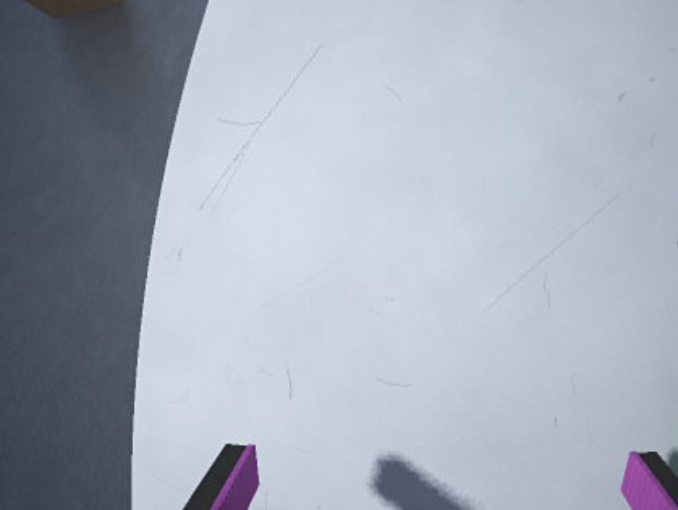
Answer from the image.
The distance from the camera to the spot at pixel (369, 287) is 5.9 inches.
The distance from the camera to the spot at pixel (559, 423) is 5.2 inches.
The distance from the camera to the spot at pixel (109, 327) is 40.9 inches.
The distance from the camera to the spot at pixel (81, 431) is 41.4 inches.
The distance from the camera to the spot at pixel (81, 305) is 42.1 inches.
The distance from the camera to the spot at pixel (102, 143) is 42.9 inches.
